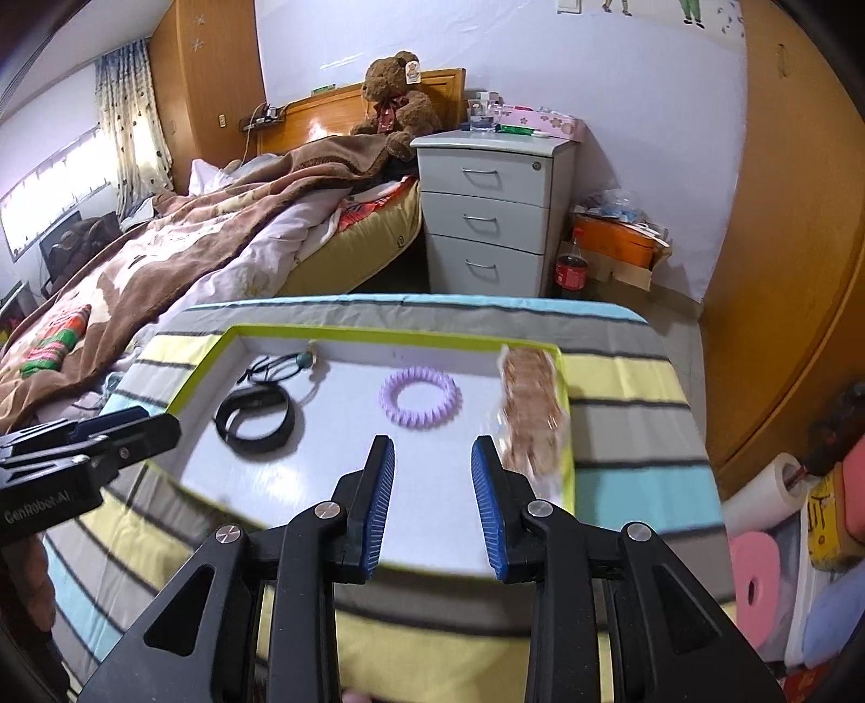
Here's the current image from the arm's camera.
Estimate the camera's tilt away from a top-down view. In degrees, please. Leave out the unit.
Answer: 47
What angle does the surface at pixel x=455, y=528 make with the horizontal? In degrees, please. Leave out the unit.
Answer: 1
